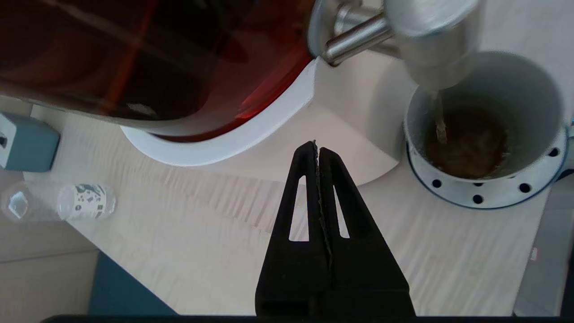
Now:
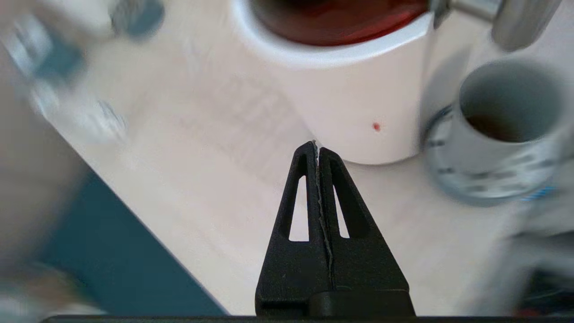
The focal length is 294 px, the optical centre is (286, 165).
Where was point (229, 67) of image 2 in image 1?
hidden
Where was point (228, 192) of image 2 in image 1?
[218, 243]
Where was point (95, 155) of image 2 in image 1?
[92, 230]
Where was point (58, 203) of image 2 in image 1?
[92, 265]
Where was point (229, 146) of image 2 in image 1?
[207, 193]
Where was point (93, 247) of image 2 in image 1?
[132, 300]
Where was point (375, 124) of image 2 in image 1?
hidden
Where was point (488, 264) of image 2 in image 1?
[512, 275]
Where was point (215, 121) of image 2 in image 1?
[187, 169]
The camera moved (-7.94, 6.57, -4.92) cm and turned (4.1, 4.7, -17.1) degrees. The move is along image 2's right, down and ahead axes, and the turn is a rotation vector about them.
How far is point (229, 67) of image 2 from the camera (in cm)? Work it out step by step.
Match in image 1: hidden, so can't triangulate
Estimated depth: about 56.7 cm
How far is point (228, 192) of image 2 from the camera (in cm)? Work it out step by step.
Match in image 1: (218, 243)
Lens distortion: small
With the camera's turn undone = (218, 243) rotated by (-4.1, -4.7, 17.1) degrees = (166, 240)
Shift in x = 166 - 228 = -62 px
Pixels from centre = 166 - 286 = -120 px
Depth = (focal length * move right - pixels from centre * move ahead) / shift = (294 * (-7.94) - (-120) * (-4.92)) / (-62) = (-2334.36 - 590.4) / (-62) = -2924.76 / (-62) = 47.2 cm
